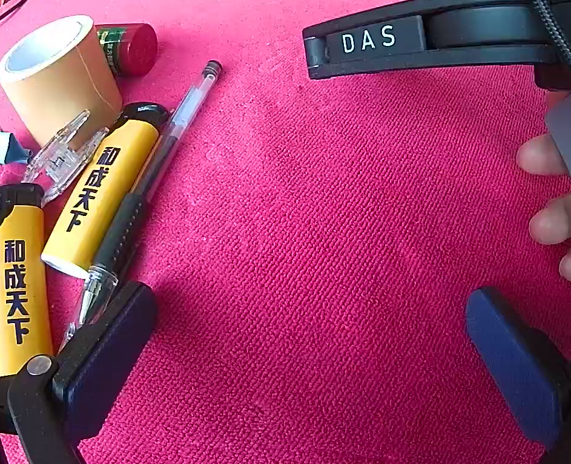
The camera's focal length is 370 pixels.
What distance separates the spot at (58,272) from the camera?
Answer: Relative to the camera, the spot at (58,272) sits at a depth of 0.123 m.
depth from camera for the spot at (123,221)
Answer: The range from the camera to the spot at (123,221) is 0.123 m.
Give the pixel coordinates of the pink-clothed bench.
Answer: (316,186)
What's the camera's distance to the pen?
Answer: In this image, the depth of the pen is roughly 0.134 m.
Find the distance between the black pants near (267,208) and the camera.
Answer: The camera can't see the black pants from here.
